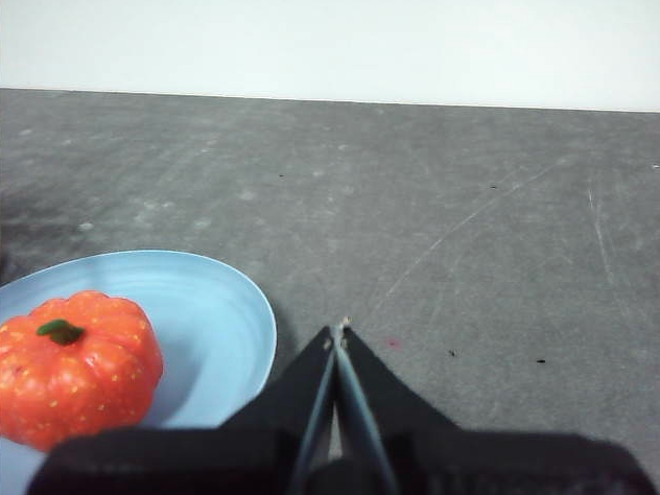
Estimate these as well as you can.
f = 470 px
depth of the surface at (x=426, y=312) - 32.2 cm
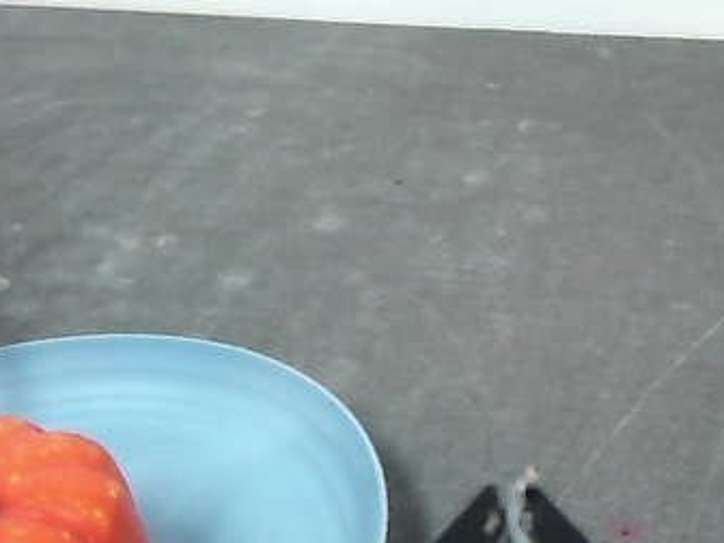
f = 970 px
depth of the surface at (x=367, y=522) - 28.1 cm
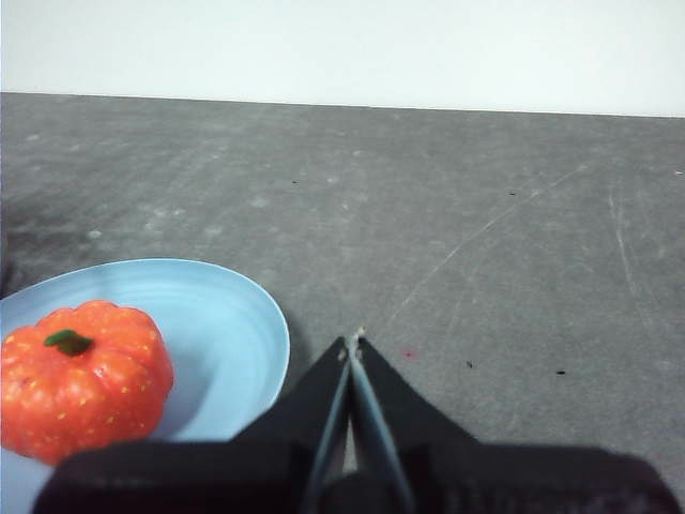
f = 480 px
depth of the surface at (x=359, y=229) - 42.6 cm
